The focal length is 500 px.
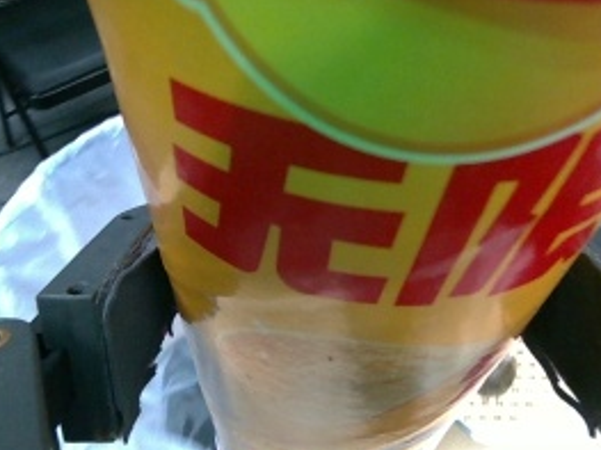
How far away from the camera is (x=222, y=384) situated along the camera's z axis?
8.7 cm

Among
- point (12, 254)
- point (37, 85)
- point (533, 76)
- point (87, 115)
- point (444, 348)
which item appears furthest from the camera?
point (87, 115)

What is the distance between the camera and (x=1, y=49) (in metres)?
1.21

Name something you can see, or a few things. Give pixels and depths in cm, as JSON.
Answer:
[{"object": "chip can", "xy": [389, 199], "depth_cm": 4.8}]

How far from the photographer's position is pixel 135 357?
80 millimetres

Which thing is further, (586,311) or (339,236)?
(586,311)

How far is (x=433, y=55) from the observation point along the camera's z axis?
0.04 meters

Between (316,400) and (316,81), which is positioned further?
(316,400)

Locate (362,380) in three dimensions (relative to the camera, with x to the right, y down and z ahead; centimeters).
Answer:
(0.9, 2.2, 7.2)

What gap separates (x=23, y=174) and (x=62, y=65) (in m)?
0.49

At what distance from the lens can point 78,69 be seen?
3.917 ft

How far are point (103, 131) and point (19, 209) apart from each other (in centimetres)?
6.8

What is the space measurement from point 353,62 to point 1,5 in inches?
64.95

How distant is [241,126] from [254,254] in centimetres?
1.7

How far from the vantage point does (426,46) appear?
0.04 metres

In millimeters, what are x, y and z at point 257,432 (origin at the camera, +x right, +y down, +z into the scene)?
(-8, 38, 92)

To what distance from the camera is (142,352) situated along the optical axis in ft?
0.27

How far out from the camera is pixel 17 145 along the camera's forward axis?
1.58 metres
